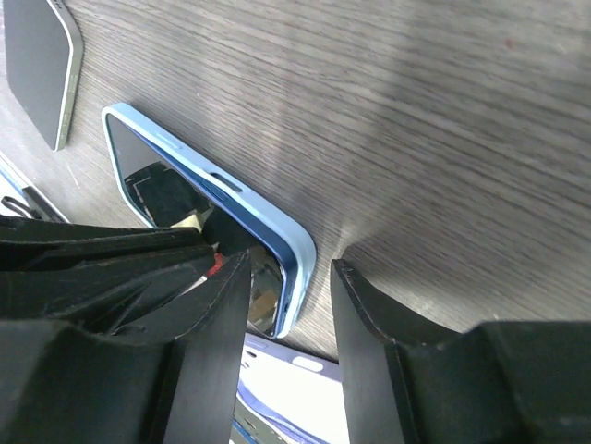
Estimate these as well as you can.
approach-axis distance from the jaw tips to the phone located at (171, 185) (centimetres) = 5.4
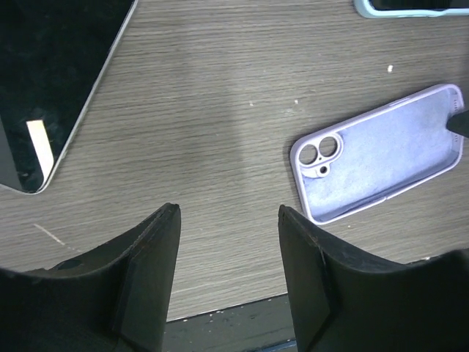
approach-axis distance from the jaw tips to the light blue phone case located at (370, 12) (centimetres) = 12.6
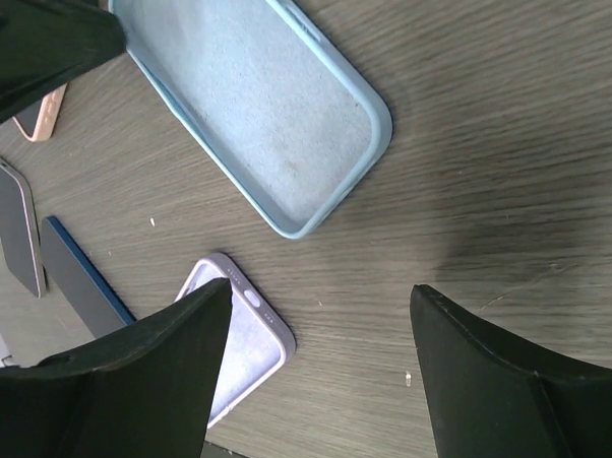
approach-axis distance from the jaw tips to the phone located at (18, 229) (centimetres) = 17.6
